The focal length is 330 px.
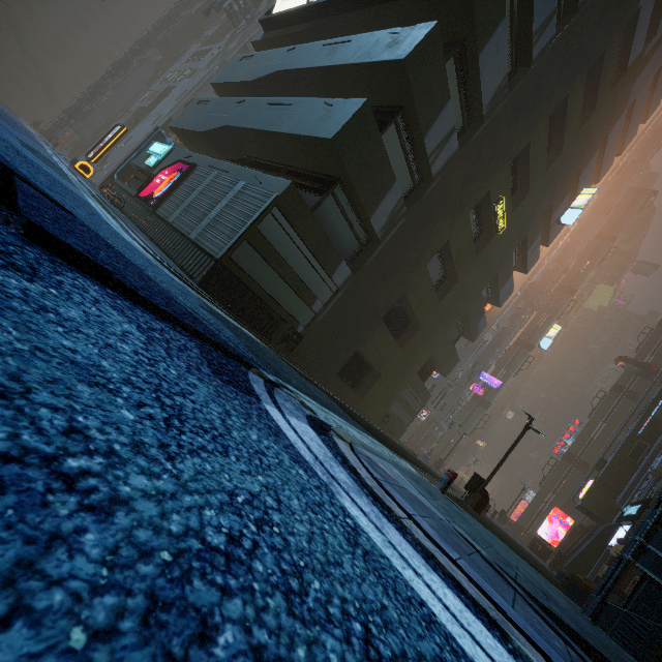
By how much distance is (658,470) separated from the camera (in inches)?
604

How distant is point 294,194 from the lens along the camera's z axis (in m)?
8.50

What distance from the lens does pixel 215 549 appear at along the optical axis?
0.80 metres

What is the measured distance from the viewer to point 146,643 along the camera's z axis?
51 cm

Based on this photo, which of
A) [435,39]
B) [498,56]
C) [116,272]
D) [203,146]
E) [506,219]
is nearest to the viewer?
[116,272]

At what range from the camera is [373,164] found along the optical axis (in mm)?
9711

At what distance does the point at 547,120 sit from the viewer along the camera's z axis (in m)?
14.9

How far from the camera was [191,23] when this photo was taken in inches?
1539

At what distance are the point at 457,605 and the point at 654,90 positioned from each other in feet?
111

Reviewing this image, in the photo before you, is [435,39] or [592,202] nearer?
[435,39]

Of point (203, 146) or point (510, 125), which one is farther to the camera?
point (203, 146)

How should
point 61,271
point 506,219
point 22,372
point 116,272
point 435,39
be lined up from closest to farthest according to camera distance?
point 22,372, point 61,271, point 116,272, point 435,39, point 506,219

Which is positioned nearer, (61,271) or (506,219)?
(61,271)

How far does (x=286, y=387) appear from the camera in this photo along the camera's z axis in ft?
13.8

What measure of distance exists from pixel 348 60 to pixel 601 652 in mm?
13945

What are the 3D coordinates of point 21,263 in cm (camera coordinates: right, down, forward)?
(-135, -30, 145)

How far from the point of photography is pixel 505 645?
1.83 m

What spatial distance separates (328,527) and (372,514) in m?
0.78

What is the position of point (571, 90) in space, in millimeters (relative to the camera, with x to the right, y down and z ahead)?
(10915, -10915, 15023)

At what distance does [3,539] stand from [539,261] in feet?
132

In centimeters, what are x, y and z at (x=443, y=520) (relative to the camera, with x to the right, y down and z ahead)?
(126, 213, 371)

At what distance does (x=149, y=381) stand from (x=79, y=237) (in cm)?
233

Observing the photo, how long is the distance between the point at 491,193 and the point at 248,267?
11.9 m
